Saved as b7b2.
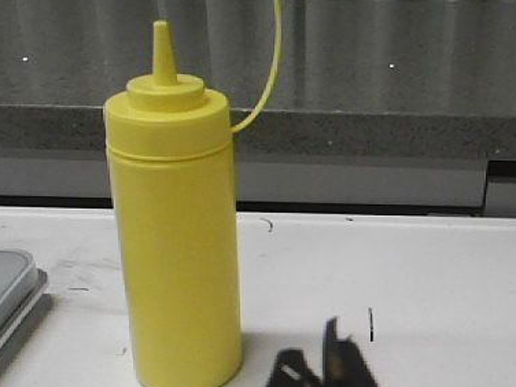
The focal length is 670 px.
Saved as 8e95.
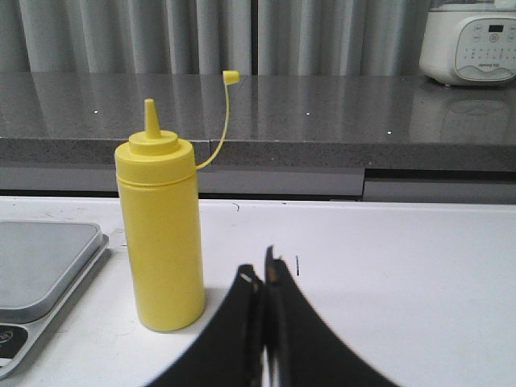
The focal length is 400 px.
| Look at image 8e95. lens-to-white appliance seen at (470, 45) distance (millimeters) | 854 |
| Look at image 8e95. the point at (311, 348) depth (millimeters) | 71 |
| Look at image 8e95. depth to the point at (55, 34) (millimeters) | 1147 |
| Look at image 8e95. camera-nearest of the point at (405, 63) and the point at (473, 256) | point at (473, 256) |
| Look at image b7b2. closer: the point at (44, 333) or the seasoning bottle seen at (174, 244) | seasoning bottle seen at (174, 244) |
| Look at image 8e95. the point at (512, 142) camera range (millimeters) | 555 |
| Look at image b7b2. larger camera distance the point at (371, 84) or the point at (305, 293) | point at (371, 84) |
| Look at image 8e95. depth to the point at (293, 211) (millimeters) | 568 |
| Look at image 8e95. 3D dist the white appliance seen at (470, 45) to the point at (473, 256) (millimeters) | 585 |
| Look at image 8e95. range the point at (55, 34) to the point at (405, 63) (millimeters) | 1000 |
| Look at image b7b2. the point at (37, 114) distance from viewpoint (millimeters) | 582 |
